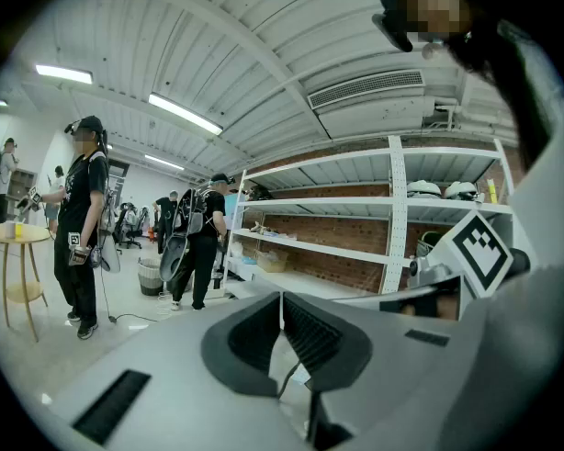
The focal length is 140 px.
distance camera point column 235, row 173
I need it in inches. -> ~141.2 inches
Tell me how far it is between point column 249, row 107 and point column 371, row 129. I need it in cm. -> ~180.8 centimeters
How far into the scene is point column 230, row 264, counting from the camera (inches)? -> ~118.5 inches
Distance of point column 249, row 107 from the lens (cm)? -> ~174.5 centimeters
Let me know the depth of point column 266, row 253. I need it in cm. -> ~169.8 centimeters
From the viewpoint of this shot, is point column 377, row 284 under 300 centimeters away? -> yep
